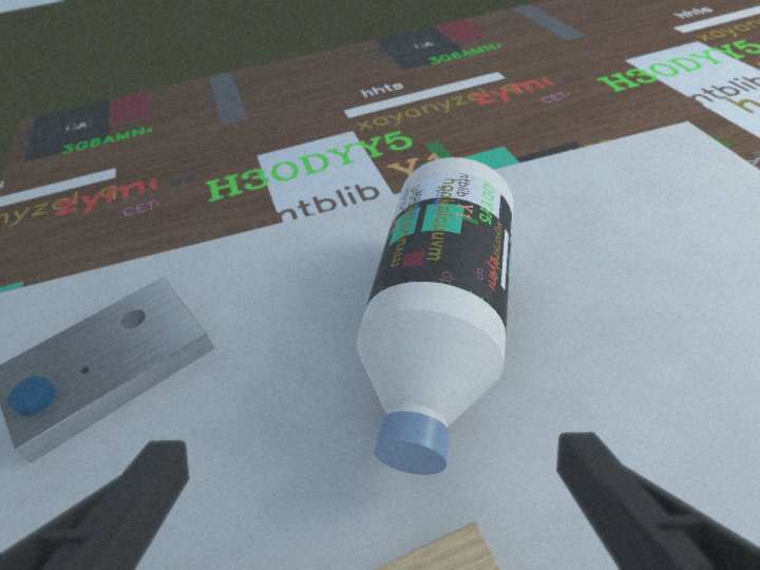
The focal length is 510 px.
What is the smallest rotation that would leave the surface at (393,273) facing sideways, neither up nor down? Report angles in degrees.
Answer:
55 deg
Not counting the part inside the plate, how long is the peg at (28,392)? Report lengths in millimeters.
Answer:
7 mm
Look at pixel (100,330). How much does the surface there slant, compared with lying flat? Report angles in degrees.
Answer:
0 deg
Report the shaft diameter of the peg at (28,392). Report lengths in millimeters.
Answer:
20 mm
